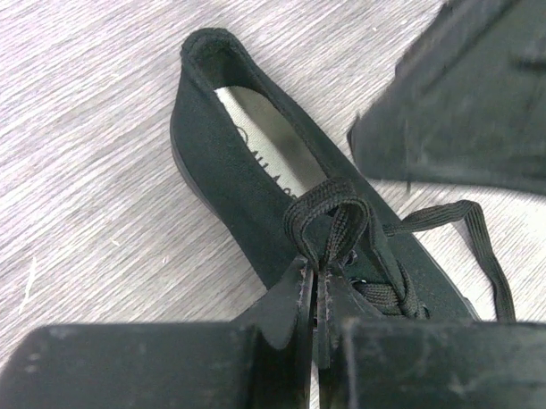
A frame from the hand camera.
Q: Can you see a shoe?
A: yep
